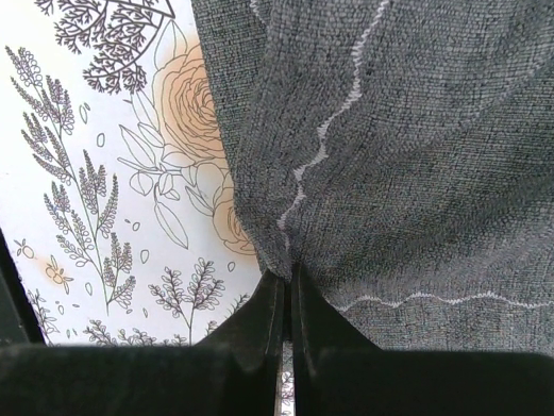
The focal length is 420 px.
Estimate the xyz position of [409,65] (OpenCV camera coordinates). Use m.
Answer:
(0.036, -0.039, 0.114)

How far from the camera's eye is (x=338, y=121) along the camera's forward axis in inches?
4.87

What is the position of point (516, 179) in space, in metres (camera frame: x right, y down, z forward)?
(0.071, -0.009, 0.121)

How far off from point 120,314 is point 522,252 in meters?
0.162

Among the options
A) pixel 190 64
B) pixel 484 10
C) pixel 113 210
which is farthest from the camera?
pixel 113 210

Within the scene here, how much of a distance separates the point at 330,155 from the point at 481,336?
3.32 inches

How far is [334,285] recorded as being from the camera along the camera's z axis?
0.496ft

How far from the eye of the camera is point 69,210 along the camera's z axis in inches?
6.67

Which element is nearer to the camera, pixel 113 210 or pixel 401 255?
pixel 401 255

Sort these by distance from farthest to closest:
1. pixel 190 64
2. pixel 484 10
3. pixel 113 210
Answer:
pixel 113 210, pixel 190 64, pixel 484 10

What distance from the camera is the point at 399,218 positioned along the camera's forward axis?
0.445 ft

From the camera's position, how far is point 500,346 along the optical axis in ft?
0.469

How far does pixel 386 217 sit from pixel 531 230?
0.043 metres

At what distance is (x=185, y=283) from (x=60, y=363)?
139 mm

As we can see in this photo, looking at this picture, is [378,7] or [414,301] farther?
[414,301]

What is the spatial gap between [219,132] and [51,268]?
10.6 centimetres

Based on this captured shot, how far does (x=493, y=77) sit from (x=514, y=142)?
0.020 metres

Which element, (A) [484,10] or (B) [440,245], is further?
(B) [440,245]

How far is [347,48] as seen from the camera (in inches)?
4.47

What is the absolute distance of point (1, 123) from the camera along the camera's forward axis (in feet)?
0.527

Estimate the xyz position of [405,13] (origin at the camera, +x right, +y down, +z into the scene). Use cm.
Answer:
(3.4, -5.1, 10.8)

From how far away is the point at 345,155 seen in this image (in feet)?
0.424

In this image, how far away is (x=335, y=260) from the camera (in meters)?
0.147
